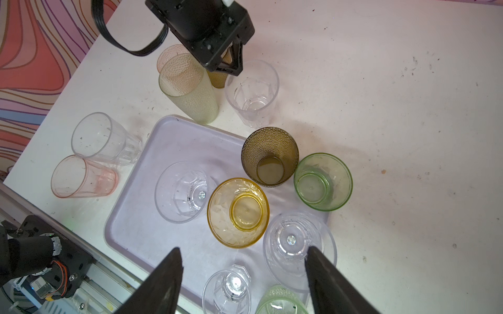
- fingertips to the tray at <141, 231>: 12.7 inches
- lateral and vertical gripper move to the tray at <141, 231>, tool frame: left: 7.4 inches / down: 7.3 inches
